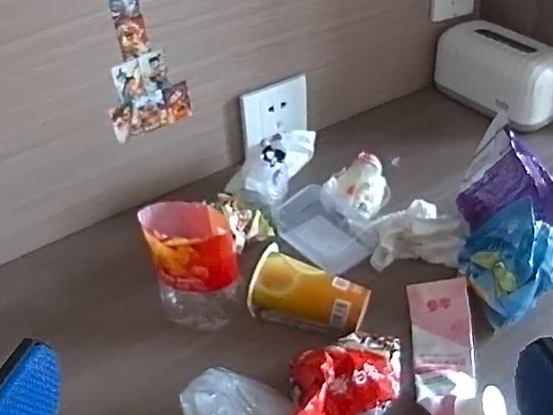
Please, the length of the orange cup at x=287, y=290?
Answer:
92 millimetres
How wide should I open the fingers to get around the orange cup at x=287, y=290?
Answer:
48 millimetres
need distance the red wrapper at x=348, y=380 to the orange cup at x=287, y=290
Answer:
105 millimetres
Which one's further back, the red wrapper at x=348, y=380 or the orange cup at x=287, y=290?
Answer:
the orange cup
